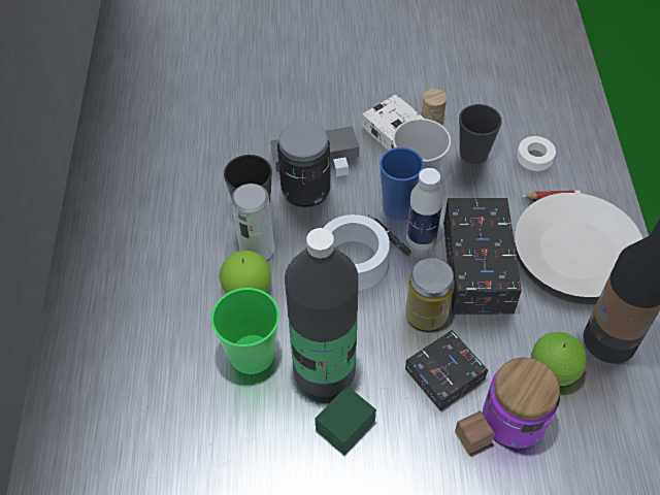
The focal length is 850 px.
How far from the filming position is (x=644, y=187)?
229.6 cm

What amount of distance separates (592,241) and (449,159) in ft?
0.888

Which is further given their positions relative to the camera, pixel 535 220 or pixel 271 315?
pixel 535 220

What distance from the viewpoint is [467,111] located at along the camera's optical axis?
4.533 ft

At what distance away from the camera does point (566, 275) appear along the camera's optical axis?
1279 mm

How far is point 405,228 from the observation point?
1.338m

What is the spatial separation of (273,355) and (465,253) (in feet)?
1.026

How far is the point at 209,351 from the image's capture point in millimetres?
1215

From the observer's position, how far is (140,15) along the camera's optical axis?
1640 mm

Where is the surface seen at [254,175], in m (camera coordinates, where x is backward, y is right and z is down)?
(-1.320, -0.118, -0.111)

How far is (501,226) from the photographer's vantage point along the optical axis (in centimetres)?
125.9

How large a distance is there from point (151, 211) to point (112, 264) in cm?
11.2

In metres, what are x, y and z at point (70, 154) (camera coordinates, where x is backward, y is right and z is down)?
(-1.429, -0.436, -0.157)

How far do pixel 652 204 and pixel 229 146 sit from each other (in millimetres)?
1316

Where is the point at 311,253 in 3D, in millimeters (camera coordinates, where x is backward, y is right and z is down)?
(-946, -20, 6)

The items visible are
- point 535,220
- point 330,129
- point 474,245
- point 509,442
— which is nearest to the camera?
point 509,442

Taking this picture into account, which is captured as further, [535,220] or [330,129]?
[330,129]

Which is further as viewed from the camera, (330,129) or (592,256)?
(330,129)

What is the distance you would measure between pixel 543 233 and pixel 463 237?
0.518 ft

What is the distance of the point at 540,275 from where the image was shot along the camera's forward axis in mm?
1261

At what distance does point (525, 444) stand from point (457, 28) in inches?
32.95

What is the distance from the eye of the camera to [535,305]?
125.4 centimetres

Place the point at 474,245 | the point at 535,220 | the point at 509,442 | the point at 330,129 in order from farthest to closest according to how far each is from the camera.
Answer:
the point at 330,129 → the point at 535,220 → the point at 474,245 → the point at 509,442
